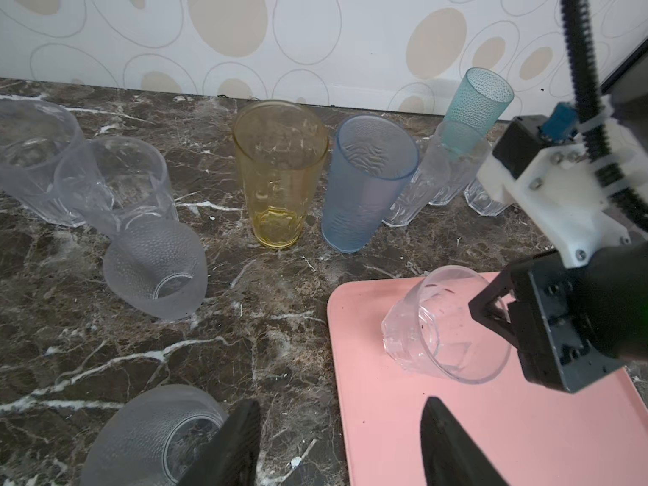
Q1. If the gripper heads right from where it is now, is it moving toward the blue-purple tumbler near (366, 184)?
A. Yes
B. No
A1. A

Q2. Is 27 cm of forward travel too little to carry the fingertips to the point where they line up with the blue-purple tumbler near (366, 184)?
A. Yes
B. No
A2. B

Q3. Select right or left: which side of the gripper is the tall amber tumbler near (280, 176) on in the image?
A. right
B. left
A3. B

